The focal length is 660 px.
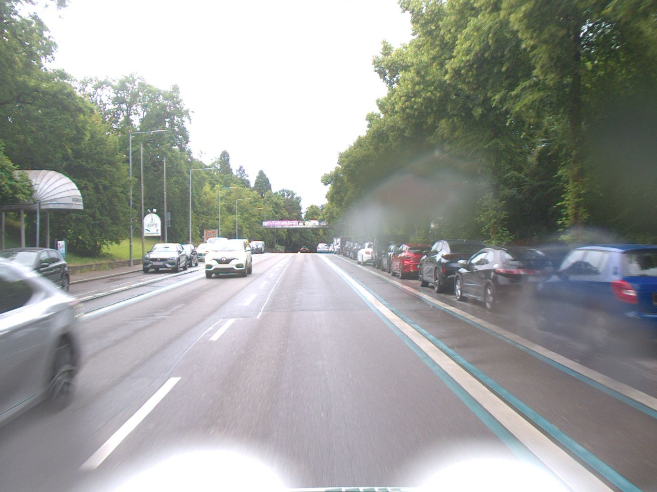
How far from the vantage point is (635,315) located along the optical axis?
29.1 ft

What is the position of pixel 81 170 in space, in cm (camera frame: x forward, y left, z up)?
(3832, 1419, 413)

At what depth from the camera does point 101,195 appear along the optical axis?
3813 cm

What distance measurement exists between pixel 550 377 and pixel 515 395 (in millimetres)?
1054

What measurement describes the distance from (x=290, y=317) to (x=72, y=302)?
7.38 m

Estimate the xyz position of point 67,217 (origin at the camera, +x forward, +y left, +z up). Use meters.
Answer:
(36.31, 14.19, 1.45)

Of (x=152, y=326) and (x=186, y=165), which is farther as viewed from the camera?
(x=186, y=165)

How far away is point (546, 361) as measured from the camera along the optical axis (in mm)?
8637

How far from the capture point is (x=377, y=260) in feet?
125

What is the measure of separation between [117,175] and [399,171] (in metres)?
17.2

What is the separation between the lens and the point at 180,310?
15.4m

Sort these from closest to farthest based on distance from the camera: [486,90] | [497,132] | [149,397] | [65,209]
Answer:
[149,397], [486,90], [497,132], [65,209]

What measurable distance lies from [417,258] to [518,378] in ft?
65.3

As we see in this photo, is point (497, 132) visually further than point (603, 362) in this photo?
Yes

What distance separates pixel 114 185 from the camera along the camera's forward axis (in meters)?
38.8

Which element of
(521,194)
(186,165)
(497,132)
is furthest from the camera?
(186,165)

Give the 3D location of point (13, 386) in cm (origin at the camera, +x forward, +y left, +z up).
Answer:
(501, 235, -100)

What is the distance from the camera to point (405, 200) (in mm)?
49597

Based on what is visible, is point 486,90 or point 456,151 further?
point 456,151

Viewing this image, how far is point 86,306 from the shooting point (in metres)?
6.82

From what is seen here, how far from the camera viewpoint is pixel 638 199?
1025 inches

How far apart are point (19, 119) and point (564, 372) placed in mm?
38421

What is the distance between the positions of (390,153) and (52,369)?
113 feet
